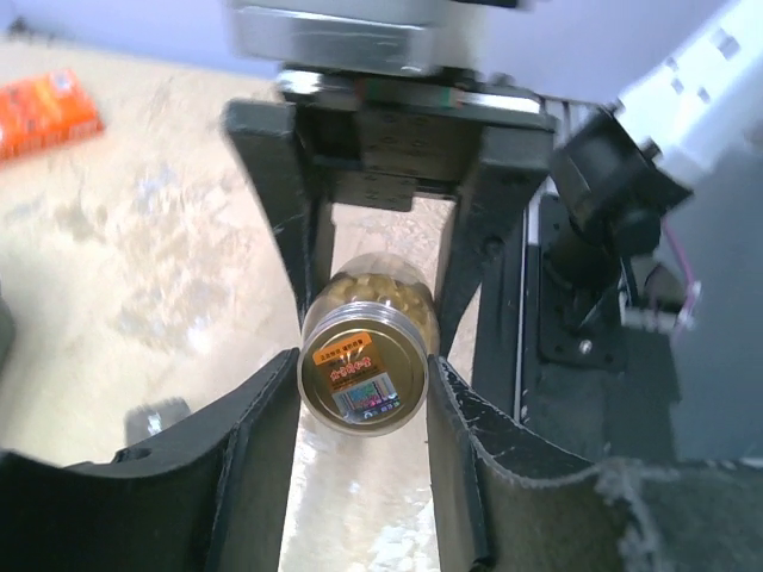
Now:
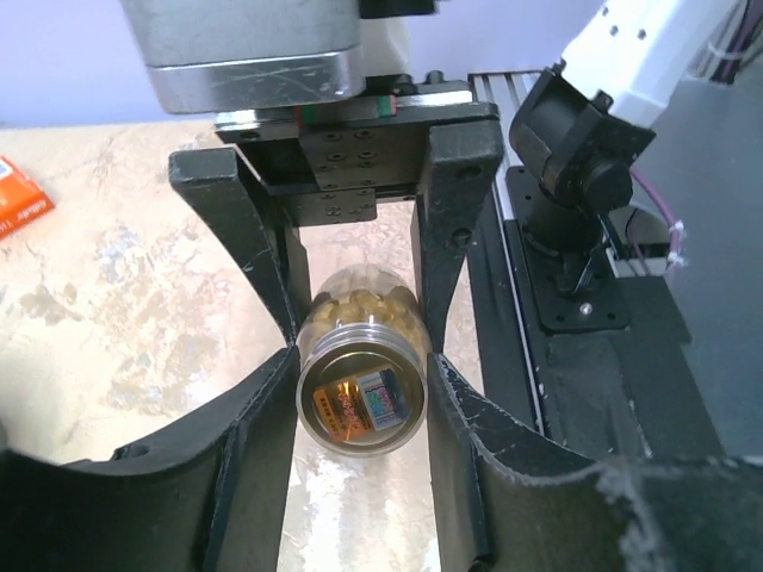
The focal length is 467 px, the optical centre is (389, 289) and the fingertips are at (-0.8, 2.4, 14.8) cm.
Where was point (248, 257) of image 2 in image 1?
[281, 218]
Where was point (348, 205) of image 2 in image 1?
[387, 191]
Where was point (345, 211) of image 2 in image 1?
[382, 196]
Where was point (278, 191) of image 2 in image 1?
[323, 161]
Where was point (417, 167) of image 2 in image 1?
[463, 168]
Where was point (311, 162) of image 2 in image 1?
[362, 139]
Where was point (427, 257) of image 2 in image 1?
[454, 258]
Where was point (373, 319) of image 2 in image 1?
[389, 304]
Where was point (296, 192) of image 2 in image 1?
[339, 167]
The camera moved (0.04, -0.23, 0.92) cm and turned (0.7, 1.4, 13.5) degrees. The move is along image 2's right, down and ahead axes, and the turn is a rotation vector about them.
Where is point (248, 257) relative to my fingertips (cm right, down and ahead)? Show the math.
In image 1: (281, 218)
Lens distortion: small
With the camera's turn undone = (281, 218) rotated by (-0.7, -1.4, -13.5) degrees = (256, 252)
Disparity in x = 256 - 248 = 8 px, too small to triangulate
Depth ≈ 17.0 cm
Right of the camera = (x - centre x) · depth / focal length = (248 - 389) · 17.0 / 467 = -5.1 cm
Down from the camera = (y - centre y) · depth / focal length = (257 - 289) · 17.0 / 467 = -1.2 cm
Offset = (right, down, depth) - fingertips = (-5.1, -1.2, 17.0) - (-0.8, 2.4, 14.8) = (-4.3, -3.6, 2.2) cm
If I closed now, would that point be between the fingertips? no
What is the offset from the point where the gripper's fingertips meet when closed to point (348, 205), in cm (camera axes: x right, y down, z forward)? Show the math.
In image 1: (387, 191)
Lens distortion: small
With the camera's turn undone = (387, 191) rotated by (-0.7, -1.4, -13.5) degrees = (354, 201)
Disparity in x = 354 - 348 = 6 px, too small to triangulate
Depth ≈ 20.6 cm
Right of the camera = (x - centre x) · depth / focal length = (348 - 389) · 20.6 / 467 = -1.8 cm
Down from the camera = (y - centre y) · depth / focal length = (205 - 289) · 20.6 / 467 = -3.7 cm
Offset = (right, down, depth) - fingertips = (-1.8, -3.7, 20.6) - (-0.8, 2.4, 14.8) = (-1.0, -6.1, 5.8) cm
If I closed now, would that point be between the fingertips? no
